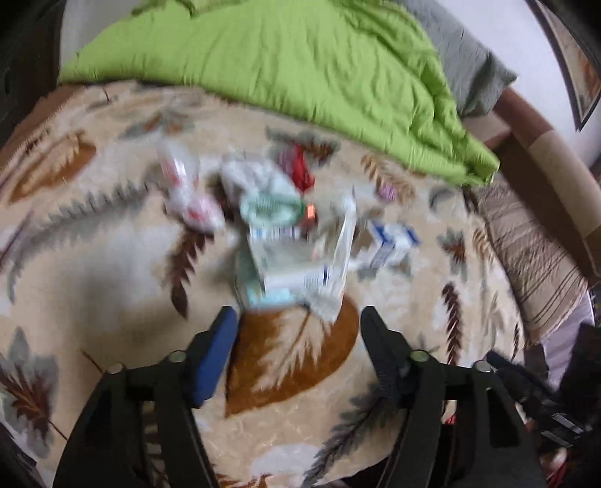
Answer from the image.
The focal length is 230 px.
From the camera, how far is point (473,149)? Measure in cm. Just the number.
49.6
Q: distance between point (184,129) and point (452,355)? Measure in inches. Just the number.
20.2
